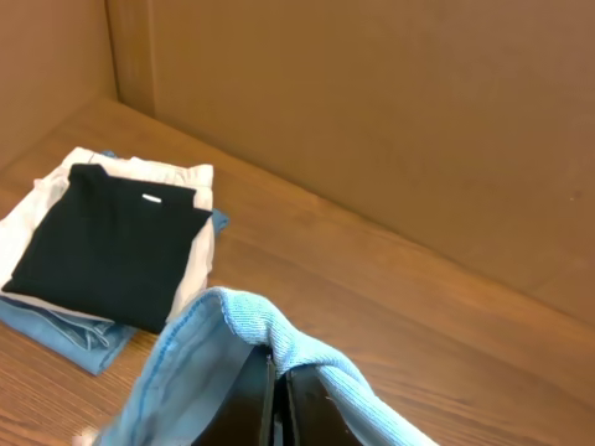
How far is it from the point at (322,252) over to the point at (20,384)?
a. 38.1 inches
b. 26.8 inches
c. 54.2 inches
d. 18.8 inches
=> d
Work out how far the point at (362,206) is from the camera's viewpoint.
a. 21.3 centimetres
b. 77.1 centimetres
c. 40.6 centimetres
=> b
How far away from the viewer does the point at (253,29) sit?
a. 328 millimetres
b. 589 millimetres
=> b
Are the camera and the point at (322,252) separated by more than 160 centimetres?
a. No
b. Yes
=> a
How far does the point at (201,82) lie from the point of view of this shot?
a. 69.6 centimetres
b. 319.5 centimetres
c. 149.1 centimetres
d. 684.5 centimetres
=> a
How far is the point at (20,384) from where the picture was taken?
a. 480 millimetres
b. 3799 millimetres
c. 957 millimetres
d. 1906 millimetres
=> a
